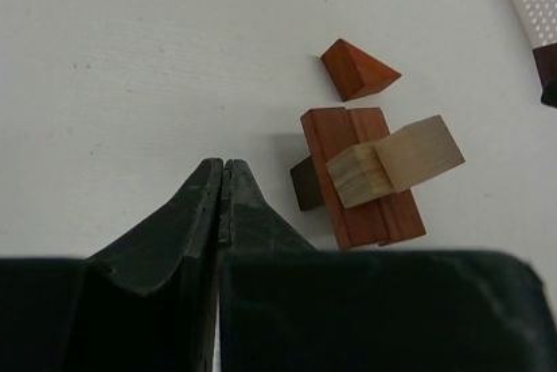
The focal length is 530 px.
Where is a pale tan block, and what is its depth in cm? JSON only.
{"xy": [417, 152], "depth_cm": 26.7}
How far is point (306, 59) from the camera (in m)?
0.402
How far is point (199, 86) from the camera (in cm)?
35.1
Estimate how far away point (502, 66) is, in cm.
50.5
